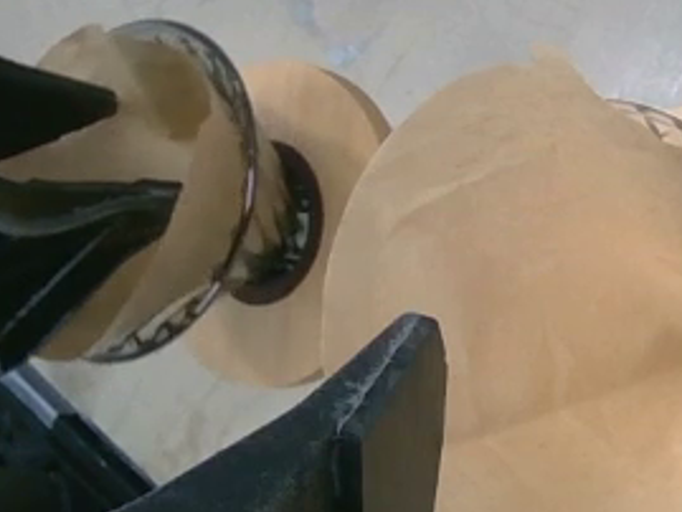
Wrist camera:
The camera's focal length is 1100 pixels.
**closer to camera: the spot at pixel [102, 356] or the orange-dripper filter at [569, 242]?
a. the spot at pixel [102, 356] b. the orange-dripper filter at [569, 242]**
b.

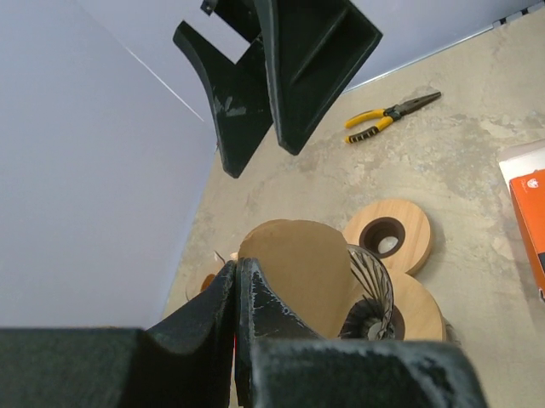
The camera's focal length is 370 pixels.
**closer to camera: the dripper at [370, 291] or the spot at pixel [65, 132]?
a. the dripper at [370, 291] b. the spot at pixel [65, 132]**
a.

